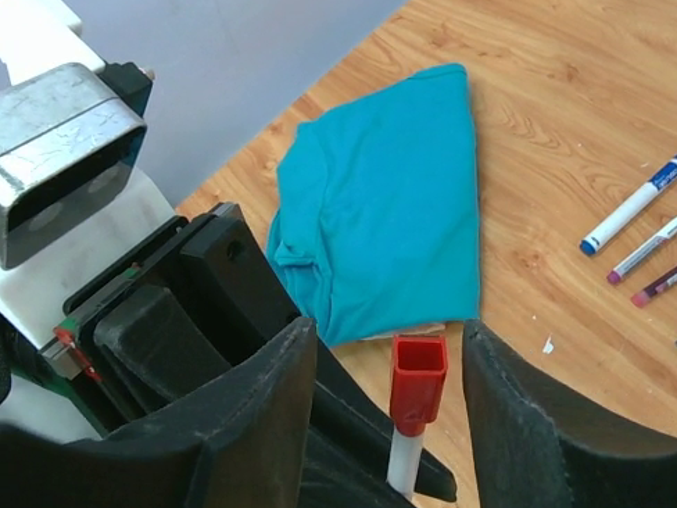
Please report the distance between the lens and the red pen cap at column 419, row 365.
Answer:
About 133 mm
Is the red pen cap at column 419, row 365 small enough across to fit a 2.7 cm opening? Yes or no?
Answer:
Yes
